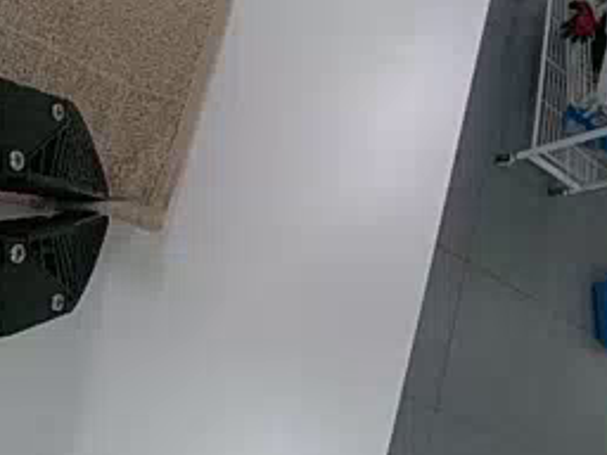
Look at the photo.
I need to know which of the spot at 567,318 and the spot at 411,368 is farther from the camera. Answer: The spot at 567,318.
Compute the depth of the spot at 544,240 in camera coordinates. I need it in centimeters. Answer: About 163 centimeters.
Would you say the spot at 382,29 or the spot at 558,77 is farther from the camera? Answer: The spot at 558,77.
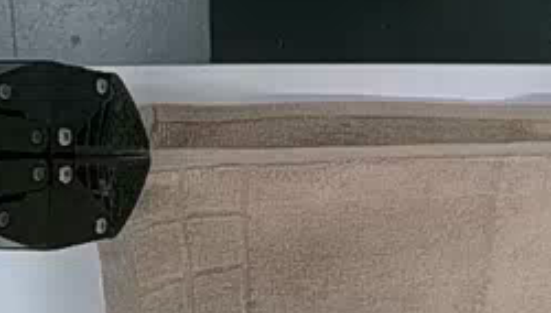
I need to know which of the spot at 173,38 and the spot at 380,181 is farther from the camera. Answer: The spot at 173,38.
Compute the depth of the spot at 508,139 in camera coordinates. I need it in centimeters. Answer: About 28 centimeters.
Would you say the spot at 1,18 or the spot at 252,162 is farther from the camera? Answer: The spot at 1,18.
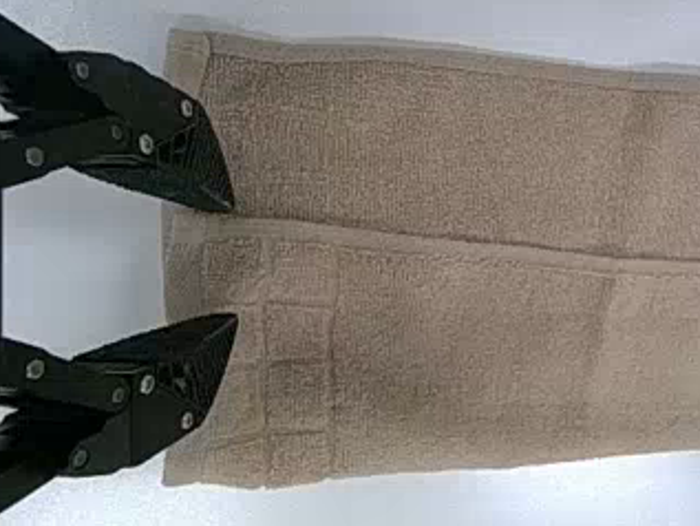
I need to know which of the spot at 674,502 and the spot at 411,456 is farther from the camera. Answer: The spot at 674,502.
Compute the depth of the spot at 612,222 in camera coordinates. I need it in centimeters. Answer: About 24 centimeters.
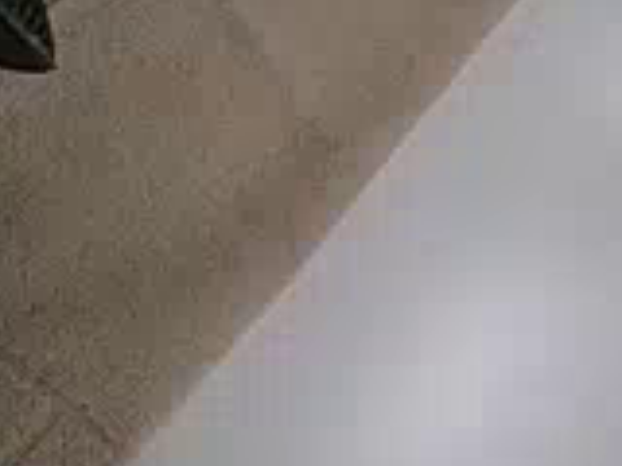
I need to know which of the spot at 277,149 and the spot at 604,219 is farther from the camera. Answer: The spot at 604,219.
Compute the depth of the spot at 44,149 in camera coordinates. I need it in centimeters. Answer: About 27 centimeters.
